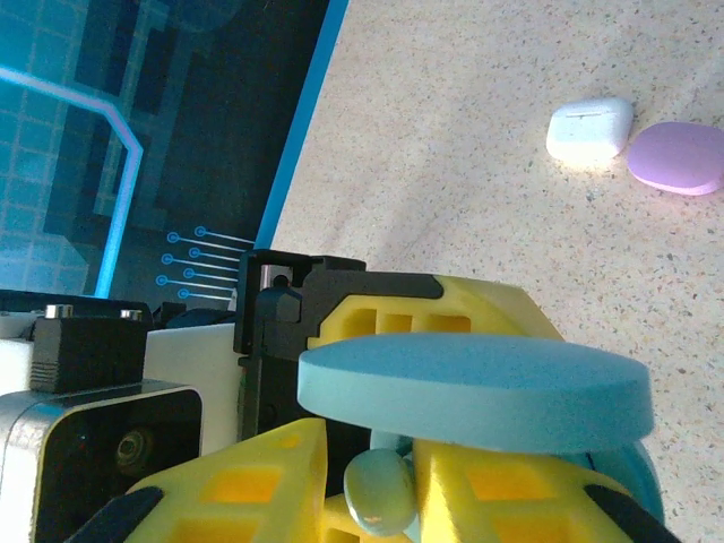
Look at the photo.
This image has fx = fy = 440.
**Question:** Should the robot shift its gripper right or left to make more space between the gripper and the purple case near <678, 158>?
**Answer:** Left

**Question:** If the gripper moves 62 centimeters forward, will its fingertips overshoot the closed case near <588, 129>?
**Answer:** Yes

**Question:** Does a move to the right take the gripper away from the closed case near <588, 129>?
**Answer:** No

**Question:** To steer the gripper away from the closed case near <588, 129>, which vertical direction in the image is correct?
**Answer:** Down

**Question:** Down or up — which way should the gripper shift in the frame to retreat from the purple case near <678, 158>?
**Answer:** Down

